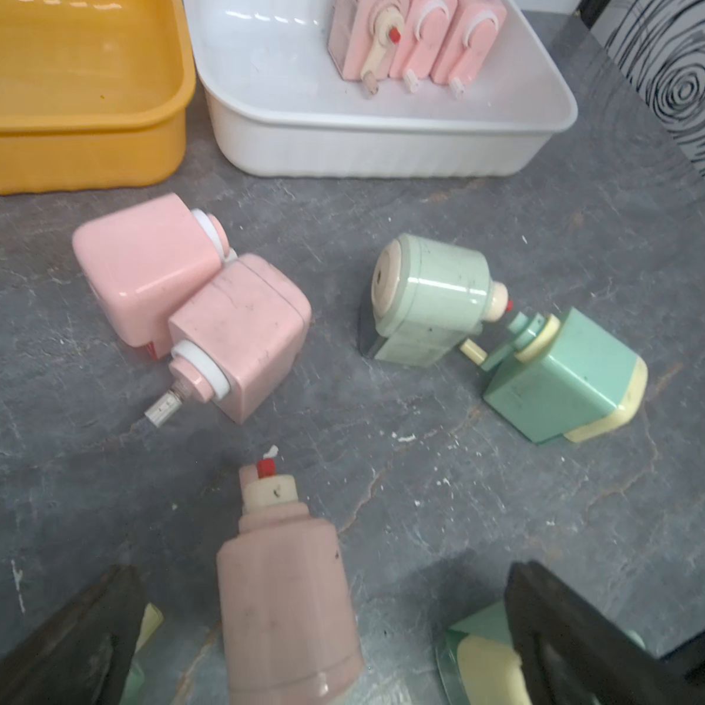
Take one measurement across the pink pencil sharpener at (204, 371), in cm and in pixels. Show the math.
Real span ≈ 11.4 cm
Endpoints: (155, 425), (290, 280)
Span in the image = sqrt((290 - 155)^2 + (425 - 280)^2) = 198 px
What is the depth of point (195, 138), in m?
0.353
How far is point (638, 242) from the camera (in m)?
0.435
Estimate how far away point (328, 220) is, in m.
0.350
